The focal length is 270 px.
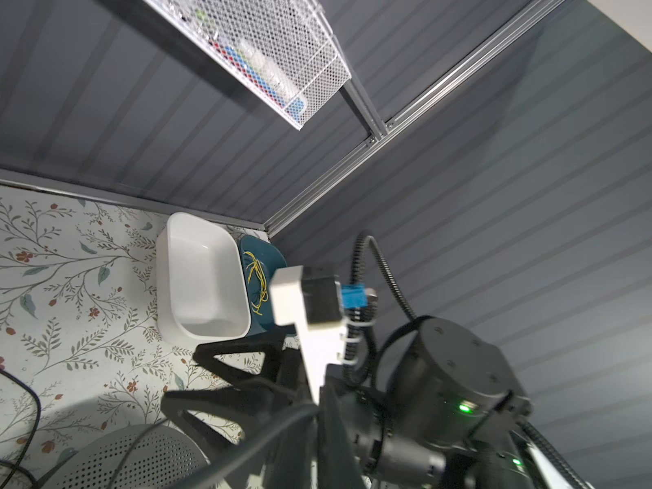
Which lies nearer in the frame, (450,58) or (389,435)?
(389,435)

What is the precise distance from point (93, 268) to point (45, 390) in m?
0.17

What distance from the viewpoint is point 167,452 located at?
315 millimetres

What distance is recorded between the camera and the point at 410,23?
1.736ft

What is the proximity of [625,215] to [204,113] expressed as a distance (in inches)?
32.40

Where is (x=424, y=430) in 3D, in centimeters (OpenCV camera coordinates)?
(6.4, 11.4, 18.3)

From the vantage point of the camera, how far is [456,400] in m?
0.17

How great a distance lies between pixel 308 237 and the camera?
887 mm

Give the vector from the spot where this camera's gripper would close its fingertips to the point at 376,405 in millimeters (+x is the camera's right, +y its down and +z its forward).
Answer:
(42, 62, 114)

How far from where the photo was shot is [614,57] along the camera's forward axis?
59.2 cm

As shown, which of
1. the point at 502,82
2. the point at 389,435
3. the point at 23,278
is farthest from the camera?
the point at 502,82

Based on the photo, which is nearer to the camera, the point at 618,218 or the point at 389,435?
the point at 389,435

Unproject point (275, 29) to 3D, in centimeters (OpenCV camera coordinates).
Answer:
(-6.5, -25.5, 34.7)

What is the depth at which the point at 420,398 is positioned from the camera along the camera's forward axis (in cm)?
17.9

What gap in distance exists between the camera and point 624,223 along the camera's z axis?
22.29 inches

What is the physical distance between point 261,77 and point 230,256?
36.4 centimetres

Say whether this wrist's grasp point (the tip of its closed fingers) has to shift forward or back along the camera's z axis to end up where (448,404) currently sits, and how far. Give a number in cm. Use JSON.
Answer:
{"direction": "forward", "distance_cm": 7.4}

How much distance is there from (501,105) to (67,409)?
0.95 m

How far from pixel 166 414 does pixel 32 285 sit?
317 mm

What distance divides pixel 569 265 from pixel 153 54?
830 millimetres

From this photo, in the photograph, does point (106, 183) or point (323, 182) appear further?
point (323, 182)

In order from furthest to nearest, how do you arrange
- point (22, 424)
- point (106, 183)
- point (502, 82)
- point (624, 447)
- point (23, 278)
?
point (502, 82) → point (624, 447) → point (106, 183) → point (23, 278) → point (22, 424)

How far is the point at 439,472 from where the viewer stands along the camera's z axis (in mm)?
199

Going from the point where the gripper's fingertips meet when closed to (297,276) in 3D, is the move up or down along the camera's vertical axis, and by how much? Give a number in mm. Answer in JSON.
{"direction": "up", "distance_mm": 32}

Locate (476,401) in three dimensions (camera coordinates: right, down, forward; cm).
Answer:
(8.6, 8.5, 16.3)

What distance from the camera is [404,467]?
0.20 metres

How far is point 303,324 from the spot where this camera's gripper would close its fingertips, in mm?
85
